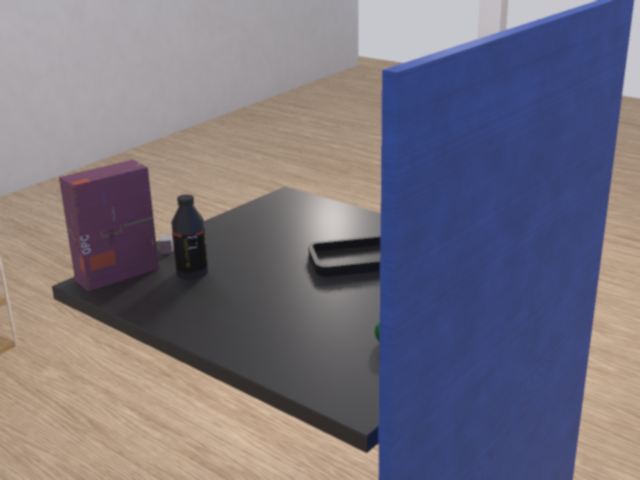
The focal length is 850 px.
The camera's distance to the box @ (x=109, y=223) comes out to 1.5 metres.
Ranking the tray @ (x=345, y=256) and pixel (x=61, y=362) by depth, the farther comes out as pixel (x=61, y=362).
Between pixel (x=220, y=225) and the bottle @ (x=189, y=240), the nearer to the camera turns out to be the bottle @ (x=189, y=240).
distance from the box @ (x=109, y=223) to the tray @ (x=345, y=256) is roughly 0.4 metres
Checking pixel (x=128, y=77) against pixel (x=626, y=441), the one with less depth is pixel (x=626, y=441).
